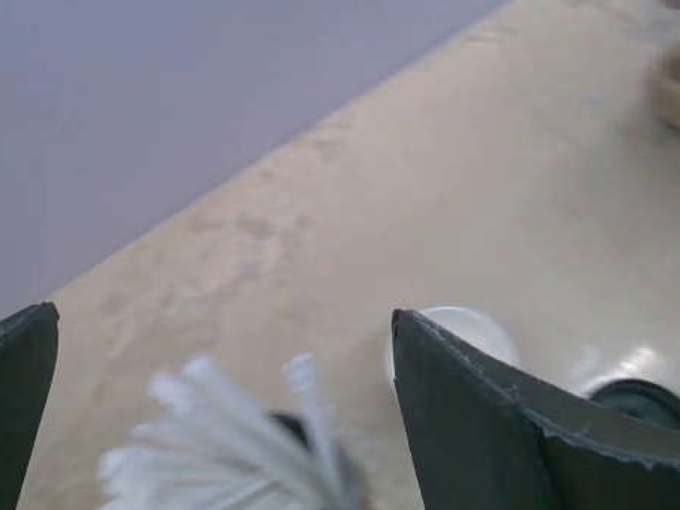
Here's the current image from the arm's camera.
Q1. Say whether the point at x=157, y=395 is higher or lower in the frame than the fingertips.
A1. lower

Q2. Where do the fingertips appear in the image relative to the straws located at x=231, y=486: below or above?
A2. above

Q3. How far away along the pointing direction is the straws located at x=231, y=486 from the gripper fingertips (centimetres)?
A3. 3.8

